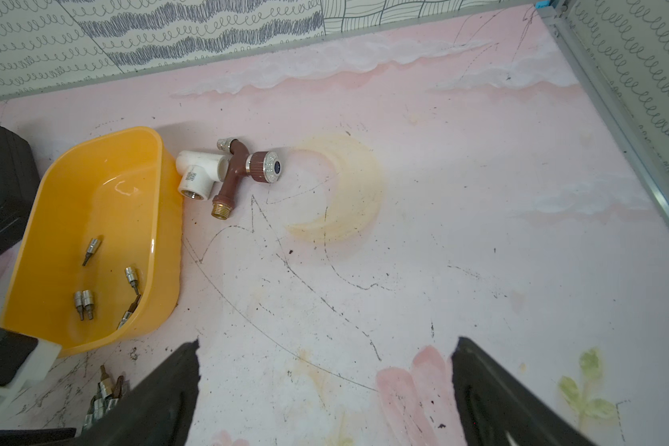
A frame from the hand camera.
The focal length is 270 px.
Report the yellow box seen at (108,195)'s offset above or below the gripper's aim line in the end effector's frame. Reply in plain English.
For the arm to point straight at the yellow box seen at (108,195), its up/down shift in the gripper's frame is 8.1 cm down.
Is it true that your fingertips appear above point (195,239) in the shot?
No.
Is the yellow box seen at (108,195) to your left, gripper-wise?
yes
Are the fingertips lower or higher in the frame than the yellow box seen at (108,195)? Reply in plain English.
In the frame, the fingertips appear lower than the yellow box seen at (108,195).
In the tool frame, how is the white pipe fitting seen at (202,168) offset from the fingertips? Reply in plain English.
Measured from the fingertips in the tool frame, the white pipe fitting seen at (202,168) lies 15.8 cm left, 3.3 cm down and 26.4 cm forward.
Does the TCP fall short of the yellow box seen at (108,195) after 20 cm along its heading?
yes
